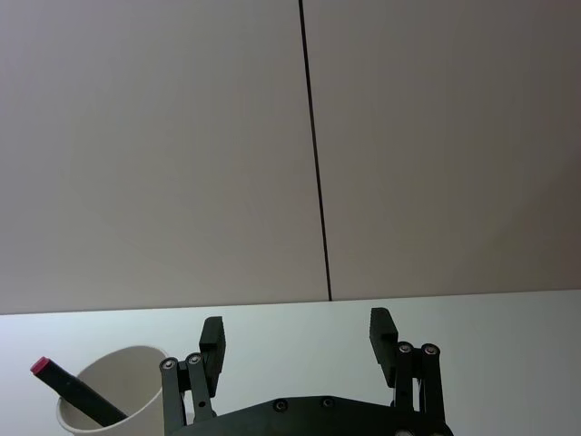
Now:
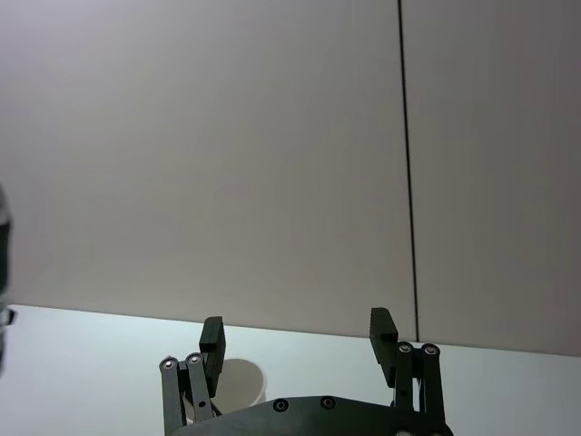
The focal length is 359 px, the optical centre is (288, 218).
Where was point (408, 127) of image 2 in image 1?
[312, 78]
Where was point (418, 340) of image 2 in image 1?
[330, 298]
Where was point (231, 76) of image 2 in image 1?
[103, 14]
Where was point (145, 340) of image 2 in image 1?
[26, 340]
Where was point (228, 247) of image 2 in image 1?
[121, 222]
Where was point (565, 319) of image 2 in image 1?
[458, 263]
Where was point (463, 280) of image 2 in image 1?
[371, 235]
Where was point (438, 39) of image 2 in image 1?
out of view
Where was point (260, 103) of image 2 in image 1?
[144, 49]
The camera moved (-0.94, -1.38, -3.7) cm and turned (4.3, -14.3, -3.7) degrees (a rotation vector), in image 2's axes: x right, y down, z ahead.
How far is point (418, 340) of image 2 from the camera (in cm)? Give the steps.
Same point in image 1: (330, 298)
Lens distortion: small
With the camera's turn undone = (330, 298) rotated by (-4.3, 14.3, 3.7) degrees = (421, 339)
Shift in x = 421 - 418 = 3 px, too small to triangulate
Depth by eye ≈ 54.1 cm
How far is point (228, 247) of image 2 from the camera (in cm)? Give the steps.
Same point in image 1: (121, 222)
Lens distortion: small
With the camera's turn undone = (121, 222) rotated by (-4.3, 14.3, 3.7) degrees = (219, 241)
Shift in x = 219 - 228 = -9 px, too small to triangulate
Depth by eye ≈ 61.0 cm
